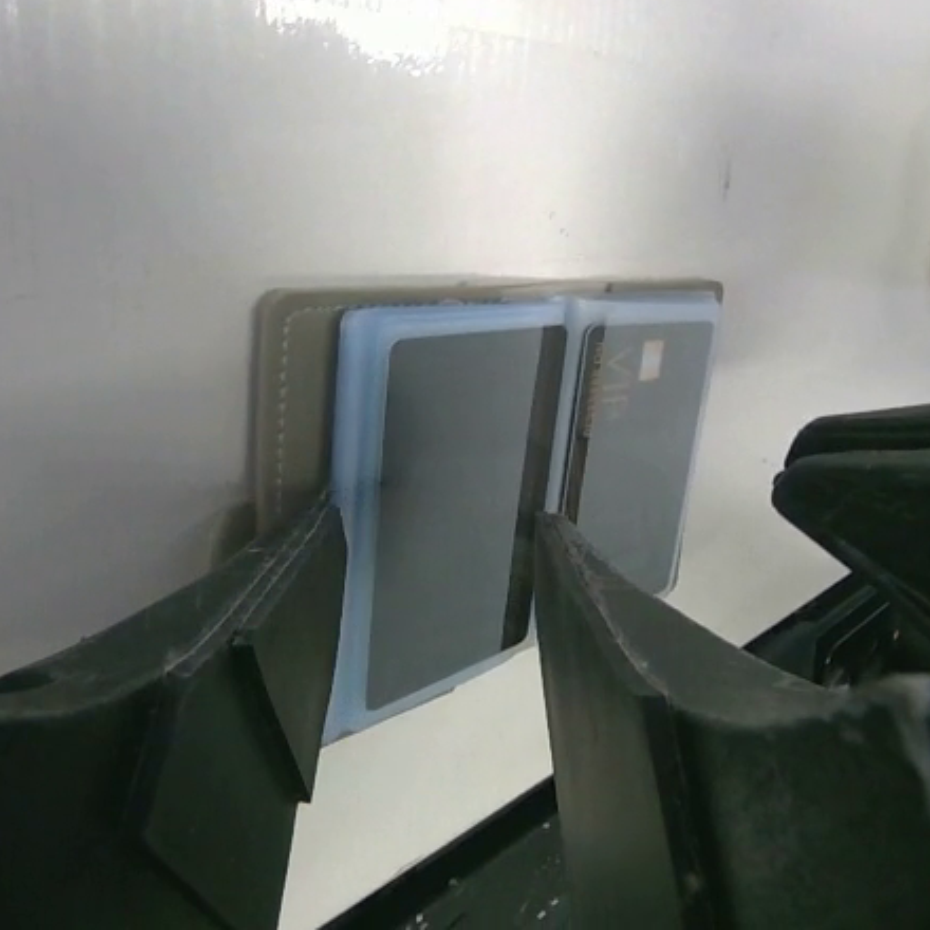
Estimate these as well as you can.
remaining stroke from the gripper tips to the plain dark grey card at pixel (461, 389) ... 4cm
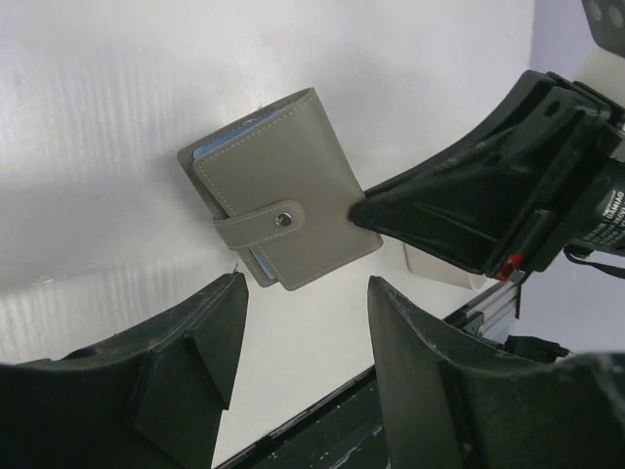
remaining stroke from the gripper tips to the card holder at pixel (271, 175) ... 7cm
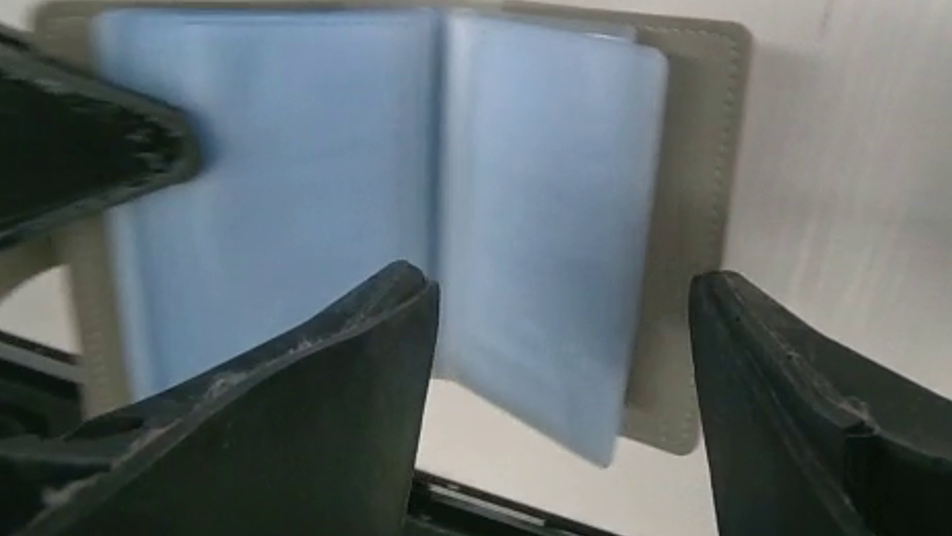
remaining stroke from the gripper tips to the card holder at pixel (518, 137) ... 4cm
